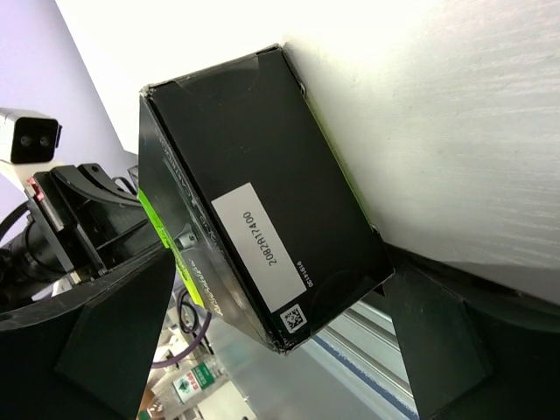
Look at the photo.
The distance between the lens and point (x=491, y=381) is 2.9 inches.
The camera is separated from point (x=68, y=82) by 24.4 inches.
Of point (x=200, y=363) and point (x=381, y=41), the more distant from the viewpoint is point (x=200, y=363).
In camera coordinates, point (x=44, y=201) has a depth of 10.9 inches.
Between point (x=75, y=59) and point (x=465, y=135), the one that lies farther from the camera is point (x=75, y=59).
